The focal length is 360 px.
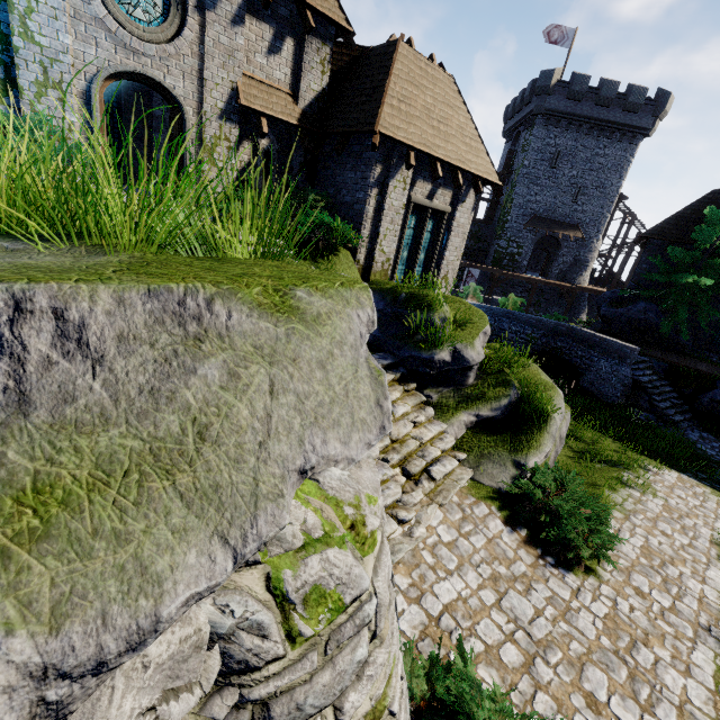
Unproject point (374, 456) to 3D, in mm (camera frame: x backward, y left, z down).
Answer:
(-6148, -240, 1643)

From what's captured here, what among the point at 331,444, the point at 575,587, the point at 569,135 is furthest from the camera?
the point at 569,135

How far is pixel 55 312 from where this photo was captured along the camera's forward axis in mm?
1112

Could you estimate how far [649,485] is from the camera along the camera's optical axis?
10234 mm

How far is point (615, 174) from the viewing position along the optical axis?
34219 mm

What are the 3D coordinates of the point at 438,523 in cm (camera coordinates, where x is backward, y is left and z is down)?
(-621, -135, 282)

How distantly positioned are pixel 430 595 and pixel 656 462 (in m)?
10.2

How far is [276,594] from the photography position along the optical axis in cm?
132

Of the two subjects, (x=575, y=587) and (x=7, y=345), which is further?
(x=575, y=587)

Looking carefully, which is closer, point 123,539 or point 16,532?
point 16,532

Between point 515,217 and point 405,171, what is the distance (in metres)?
29.5

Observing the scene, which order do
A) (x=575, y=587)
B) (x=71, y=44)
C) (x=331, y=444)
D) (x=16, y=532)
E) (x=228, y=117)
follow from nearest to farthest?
(x=16, y=532)
(x=331, y=444)
(x=575, y=587)
(x=71, y=44)
(x=228, y=117)

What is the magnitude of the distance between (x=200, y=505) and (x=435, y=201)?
14.1 m

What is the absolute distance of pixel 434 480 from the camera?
6.77 meters

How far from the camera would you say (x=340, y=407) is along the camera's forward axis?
172 cm

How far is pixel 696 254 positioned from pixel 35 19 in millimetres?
26779

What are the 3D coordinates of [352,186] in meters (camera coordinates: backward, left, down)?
(-11.72, 0.24, -5.66)

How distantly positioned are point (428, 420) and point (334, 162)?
940cm

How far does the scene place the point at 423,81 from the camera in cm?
1205

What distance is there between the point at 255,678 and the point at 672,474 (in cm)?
1460

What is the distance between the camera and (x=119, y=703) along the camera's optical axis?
987 mm

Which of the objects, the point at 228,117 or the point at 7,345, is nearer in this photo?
the point at 7,345

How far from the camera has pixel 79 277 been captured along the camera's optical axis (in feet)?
4.09
